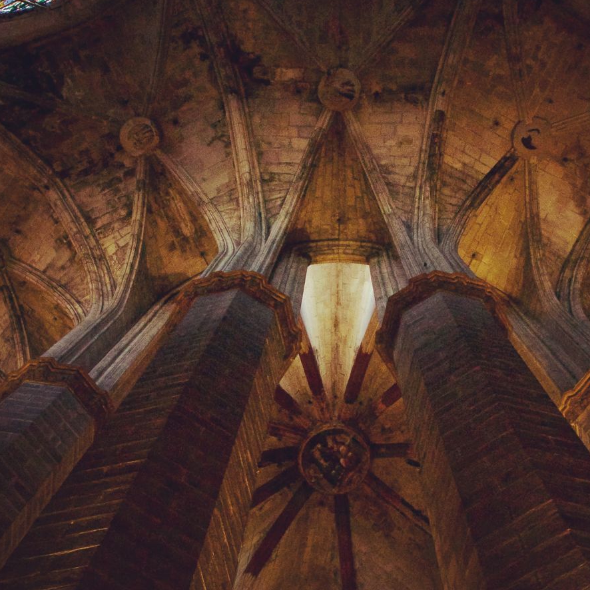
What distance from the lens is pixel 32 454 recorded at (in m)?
6.13

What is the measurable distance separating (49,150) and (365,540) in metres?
8.05

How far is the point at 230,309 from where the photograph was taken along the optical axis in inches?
270

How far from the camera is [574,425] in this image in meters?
6.81

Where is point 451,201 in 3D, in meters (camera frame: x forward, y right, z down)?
(10.24, 2.15, -1.29)

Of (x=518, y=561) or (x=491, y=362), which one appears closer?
(x=518, y=561)

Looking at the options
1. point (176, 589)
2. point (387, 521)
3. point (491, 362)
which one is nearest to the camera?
point (176, 589)

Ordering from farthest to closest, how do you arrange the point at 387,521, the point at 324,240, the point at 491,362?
the point at 387,521, the point at 324,240, the point at 491,362

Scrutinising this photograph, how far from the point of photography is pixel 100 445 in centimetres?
463

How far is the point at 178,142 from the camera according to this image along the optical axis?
11398 mm

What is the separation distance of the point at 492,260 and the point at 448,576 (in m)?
7.24

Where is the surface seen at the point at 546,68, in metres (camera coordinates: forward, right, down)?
(10.91, 3.71, -3.35)

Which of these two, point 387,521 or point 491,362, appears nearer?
point 491,362

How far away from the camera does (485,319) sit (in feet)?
22.1

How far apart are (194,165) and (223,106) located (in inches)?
39.7

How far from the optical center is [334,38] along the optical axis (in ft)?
37.4

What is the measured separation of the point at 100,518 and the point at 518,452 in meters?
2.35

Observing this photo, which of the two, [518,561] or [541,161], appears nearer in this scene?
[518,561]

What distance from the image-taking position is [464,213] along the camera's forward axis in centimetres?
1010

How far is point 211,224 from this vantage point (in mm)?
10203

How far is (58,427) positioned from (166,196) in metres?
5.21

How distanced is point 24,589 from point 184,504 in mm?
974

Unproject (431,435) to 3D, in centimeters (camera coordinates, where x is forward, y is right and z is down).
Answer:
(524, 96, 98)
